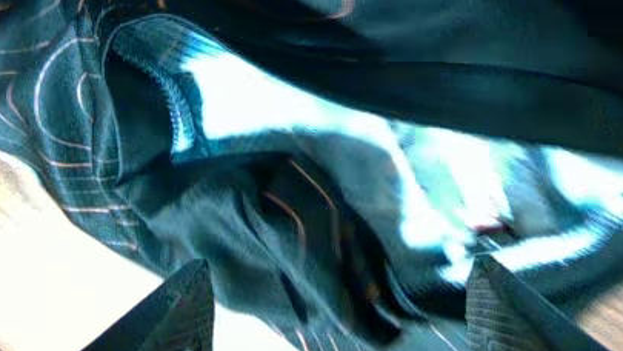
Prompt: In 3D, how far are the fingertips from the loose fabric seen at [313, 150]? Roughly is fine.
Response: 74 mm

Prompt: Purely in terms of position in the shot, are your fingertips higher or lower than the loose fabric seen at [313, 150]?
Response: lower

